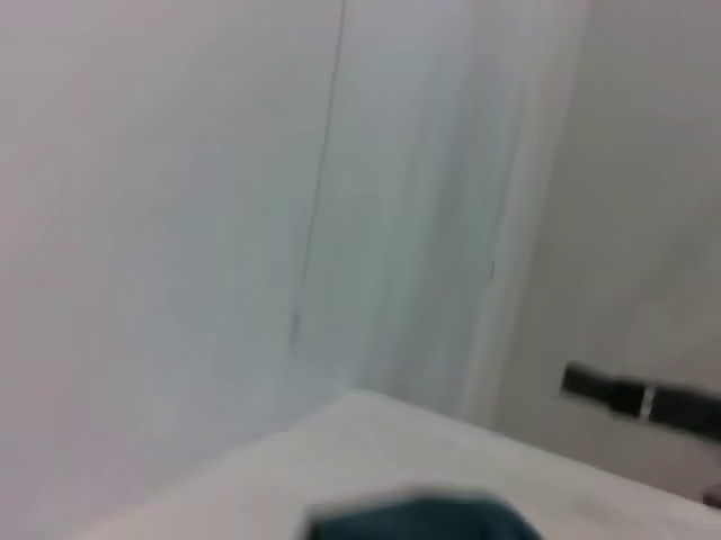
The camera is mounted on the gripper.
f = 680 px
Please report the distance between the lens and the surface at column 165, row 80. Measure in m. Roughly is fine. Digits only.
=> 0.50
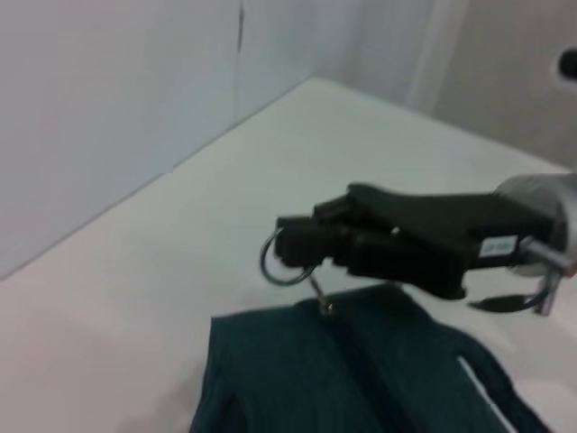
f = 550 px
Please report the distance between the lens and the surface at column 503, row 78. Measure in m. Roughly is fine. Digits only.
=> 1.15
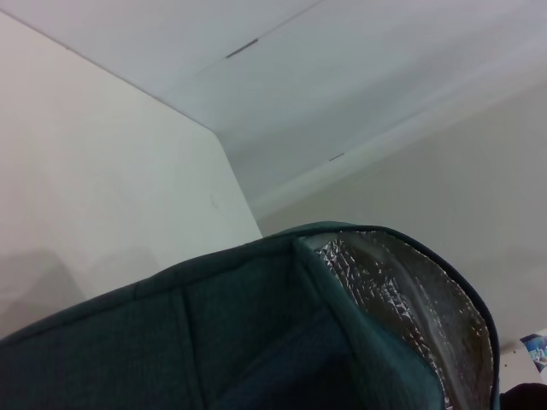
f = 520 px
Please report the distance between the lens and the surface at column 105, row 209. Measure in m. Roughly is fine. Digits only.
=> 0.42
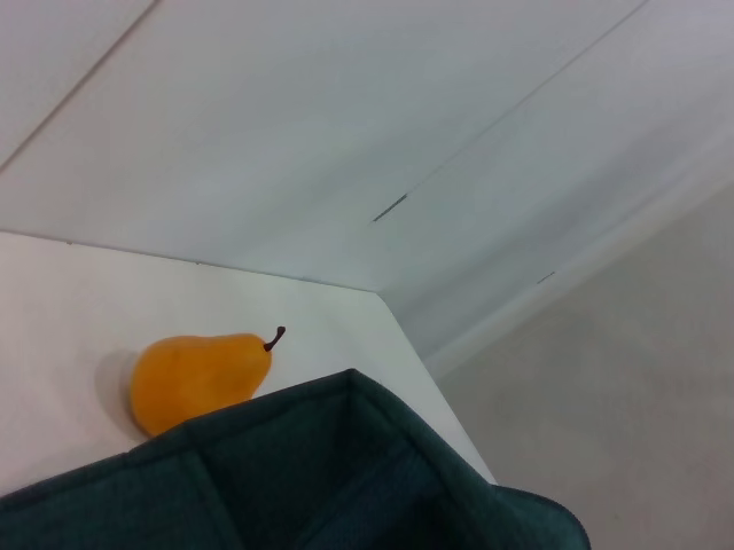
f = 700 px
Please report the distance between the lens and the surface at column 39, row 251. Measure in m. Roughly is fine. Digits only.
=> 0.44
